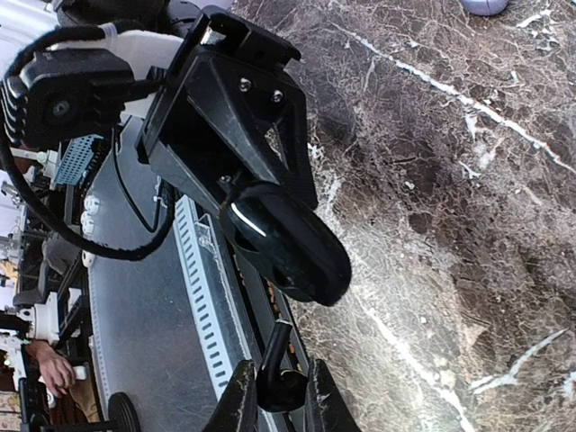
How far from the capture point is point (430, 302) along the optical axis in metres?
0.184

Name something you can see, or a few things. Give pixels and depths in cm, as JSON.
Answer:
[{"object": "dark earbud", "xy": [277, 382], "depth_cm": 8.0}, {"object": "black charging case", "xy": [292, 247], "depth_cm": 9.5}]

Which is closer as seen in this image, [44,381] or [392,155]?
[392,155]

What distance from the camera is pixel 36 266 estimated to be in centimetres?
250.1

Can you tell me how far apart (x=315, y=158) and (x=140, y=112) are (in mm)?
160

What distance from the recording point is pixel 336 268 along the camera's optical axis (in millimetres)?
96

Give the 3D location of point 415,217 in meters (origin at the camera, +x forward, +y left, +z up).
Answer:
(0.204, -0.096, 0.000)

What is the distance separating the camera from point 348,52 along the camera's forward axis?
270 mm

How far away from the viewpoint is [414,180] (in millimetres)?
209

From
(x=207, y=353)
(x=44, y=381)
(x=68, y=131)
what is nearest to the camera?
(x=68, y=131)

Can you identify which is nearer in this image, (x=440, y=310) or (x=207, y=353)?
(x=440, y=310)

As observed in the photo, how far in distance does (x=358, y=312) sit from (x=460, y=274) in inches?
3.11

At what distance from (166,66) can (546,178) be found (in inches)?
9.38

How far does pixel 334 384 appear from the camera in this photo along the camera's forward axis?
2.94 inches

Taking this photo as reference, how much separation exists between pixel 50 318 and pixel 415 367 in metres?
0.942

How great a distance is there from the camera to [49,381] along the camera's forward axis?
490 millimetres

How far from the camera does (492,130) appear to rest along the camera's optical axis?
0.575 feet

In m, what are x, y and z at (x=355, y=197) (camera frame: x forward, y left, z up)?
(0.238, -0.059, 0.015)
